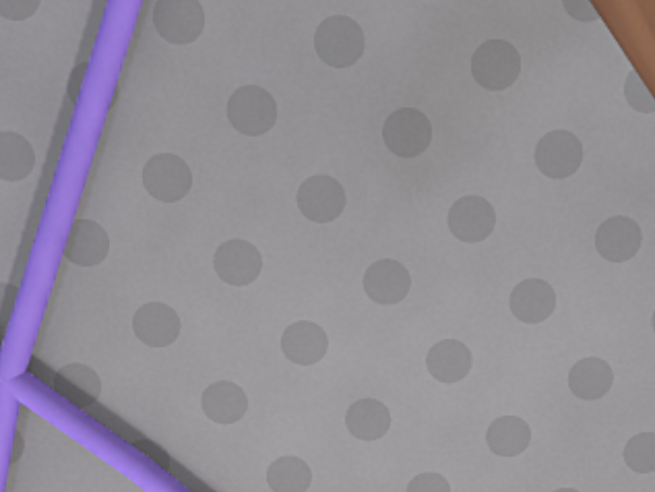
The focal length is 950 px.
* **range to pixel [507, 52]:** 7 in.
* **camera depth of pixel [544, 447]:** 7 in.
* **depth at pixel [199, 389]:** 7 in.
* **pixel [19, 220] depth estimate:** 7 in.
